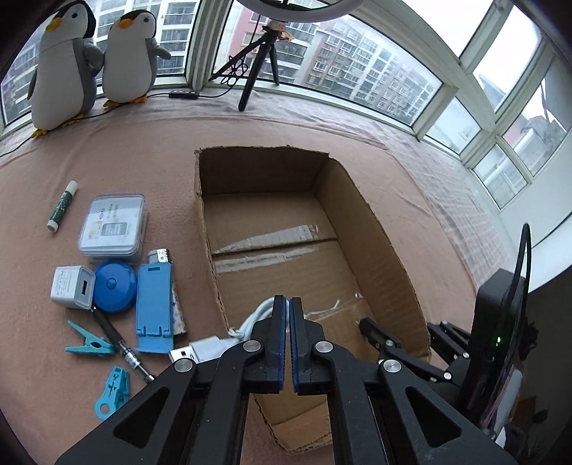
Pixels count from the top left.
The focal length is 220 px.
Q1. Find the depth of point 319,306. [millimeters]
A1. Around 213 mm.

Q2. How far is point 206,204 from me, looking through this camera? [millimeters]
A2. Estimated at 229 mm.

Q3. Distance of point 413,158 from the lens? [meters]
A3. Its depth is about 0.588 m.

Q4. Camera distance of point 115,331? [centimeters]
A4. Depth: 13.3 cm.

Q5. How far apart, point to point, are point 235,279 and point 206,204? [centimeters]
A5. Around 9.2 cm, point to point.

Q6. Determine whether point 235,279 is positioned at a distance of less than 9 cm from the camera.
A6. no

